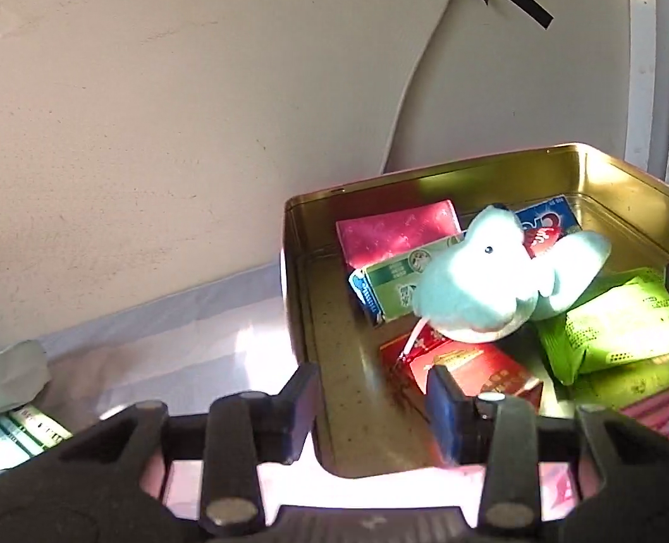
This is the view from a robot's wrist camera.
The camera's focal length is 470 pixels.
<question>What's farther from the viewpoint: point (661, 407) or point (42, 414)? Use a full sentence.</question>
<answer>Of point (661, 407) and point (42, 414), the camera is farther from point (42, 414).</answer>
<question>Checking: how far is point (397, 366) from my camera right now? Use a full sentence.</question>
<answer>Seen from the camera, point (397, 366) lies at a depth of 10.5 inches.</answer>
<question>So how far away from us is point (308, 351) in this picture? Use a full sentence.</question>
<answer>Relative to the camera, point (308, 351) sits at a depth of 12.2 inches.</answer>
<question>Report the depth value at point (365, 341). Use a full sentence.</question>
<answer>Point (365, 341) has a depth from the camera of 12.8 inches.</answer>
